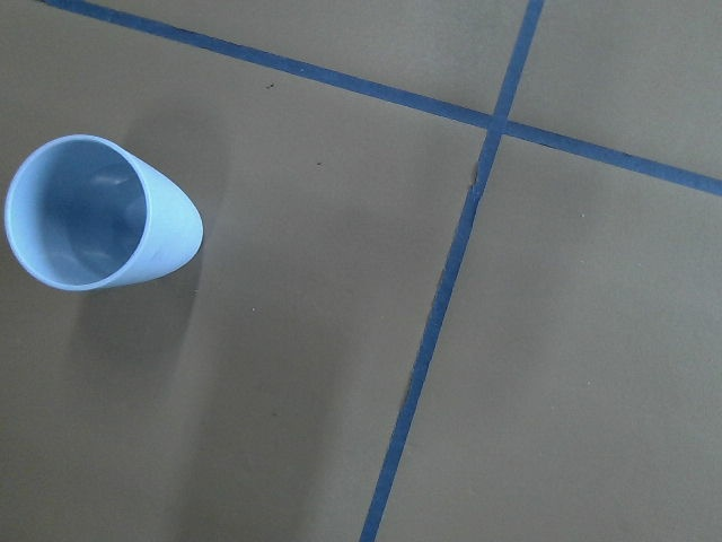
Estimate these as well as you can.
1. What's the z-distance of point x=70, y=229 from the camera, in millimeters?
318 millimeters
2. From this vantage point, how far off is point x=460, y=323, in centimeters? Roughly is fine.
35 centimeters
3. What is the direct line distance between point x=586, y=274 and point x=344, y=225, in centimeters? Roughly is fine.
17 centimeters
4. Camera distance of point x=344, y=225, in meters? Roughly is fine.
0.36 meters
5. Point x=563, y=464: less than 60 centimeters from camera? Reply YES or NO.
YES
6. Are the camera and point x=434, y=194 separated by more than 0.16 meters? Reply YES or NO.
YES
